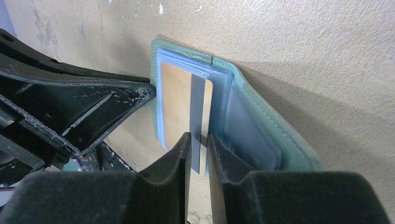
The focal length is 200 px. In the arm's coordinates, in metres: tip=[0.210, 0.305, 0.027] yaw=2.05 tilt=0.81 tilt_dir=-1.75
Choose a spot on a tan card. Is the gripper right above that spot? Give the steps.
Tan card: pixel (179, 103)
Spot straight below the gripper: (202, 134)
Offset right in the picture ≈ -0.023 m
Offset up in the picture ≈ 0.019 m
Picture right, in the arm's axes = (cos(yaw), sin(yaw)) = (cos(2.05), sin(2.05)) = (-0.461, 0.887)
Picture up, in the arm's axes = (-sin(yaw), cos(yaw)) = (-0.887, -0.461)
Move = offset right * picture right + offset up * picture up = -0.023 * (-0.461, 0.887) + 0.019 * (-0.887, -0.461) = (-0.006, -0.029) m
Goal = tip + move = (0.210, 0.305) + (-0.006, -0.029) = (0.204, 0.276) m
Length of the move = sqrt((-0.006)^2 + (-0.029)^2) = 0.030 m
Lined up (within 0.02 m)? 0.030 >= 0.02, so no
